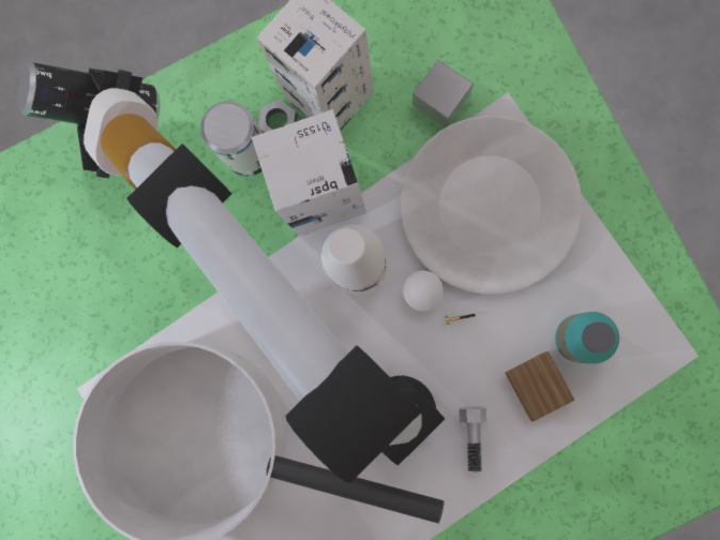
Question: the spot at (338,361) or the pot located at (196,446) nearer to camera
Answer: the spot at (338,361)

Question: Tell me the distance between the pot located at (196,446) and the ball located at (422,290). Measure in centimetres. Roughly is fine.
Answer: 30 centimeters

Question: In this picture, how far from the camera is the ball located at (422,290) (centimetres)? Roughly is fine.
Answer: 102 centimeters

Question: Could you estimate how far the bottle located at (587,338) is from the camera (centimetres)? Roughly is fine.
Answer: 94 centimeters

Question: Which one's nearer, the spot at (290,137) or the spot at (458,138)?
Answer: the spot at (290,137)

